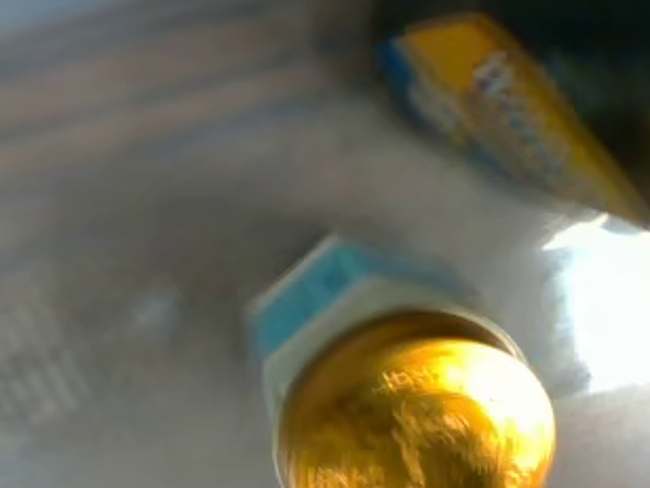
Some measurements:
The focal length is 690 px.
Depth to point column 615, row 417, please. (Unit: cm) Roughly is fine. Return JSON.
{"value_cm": 17}

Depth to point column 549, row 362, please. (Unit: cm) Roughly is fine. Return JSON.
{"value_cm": 16}

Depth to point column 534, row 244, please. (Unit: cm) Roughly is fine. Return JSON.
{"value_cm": 15}

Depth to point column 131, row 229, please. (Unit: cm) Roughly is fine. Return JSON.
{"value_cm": 14}

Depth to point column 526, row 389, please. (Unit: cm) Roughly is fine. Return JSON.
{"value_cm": 10}

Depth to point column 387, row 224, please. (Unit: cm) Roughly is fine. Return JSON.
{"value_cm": 15}

